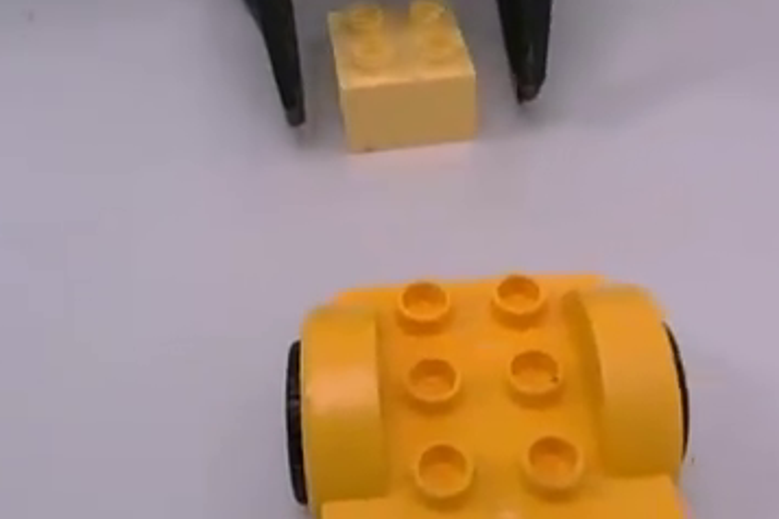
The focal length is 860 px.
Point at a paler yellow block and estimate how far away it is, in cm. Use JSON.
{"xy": [404, 73], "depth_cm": 19.8}
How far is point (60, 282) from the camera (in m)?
0.183
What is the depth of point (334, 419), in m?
0.122
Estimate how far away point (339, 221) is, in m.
0.193
